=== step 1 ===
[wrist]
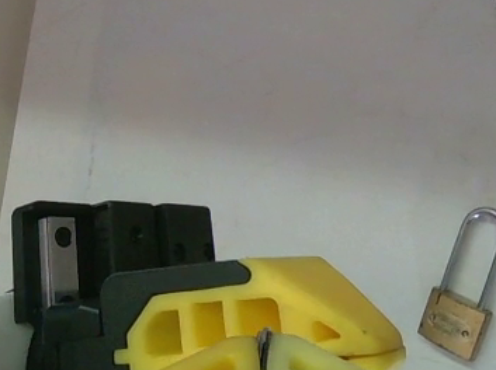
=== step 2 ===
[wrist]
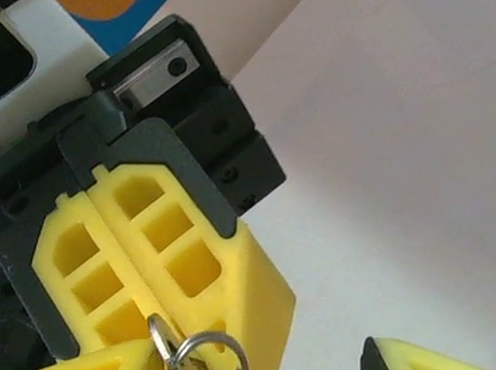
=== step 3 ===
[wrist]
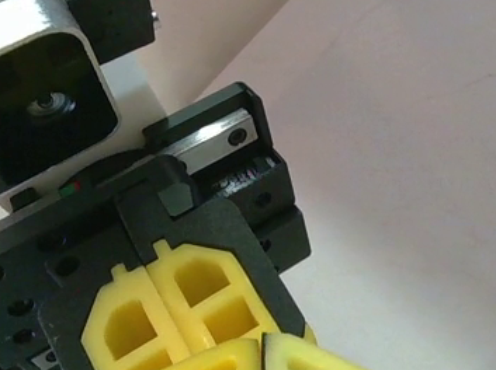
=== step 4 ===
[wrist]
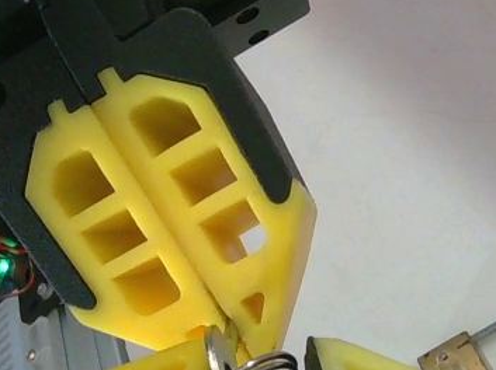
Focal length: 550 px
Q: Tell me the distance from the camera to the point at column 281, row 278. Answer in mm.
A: 105
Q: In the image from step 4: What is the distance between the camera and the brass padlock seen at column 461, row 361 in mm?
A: 238
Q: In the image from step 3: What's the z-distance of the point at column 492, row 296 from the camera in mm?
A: 305
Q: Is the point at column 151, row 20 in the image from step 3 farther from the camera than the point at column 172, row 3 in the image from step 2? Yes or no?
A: no
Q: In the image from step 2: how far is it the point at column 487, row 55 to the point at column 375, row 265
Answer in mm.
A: 191
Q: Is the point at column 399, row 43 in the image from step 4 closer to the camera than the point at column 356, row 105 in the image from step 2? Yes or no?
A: yes
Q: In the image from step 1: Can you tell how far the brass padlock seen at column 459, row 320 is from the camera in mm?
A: 270
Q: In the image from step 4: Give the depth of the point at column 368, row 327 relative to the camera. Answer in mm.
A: 279
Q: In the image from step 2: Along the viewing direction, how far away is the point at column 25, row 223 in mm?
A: 136
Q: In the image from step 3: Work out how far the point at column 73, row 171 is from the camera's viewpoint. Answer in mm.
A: 157
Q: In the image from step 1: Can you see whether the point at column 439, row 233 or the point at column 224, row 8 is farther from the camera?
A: point at column 224, row 8
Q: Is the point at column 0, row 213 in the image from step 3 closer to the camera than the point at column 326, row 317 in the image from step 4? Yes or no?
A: no
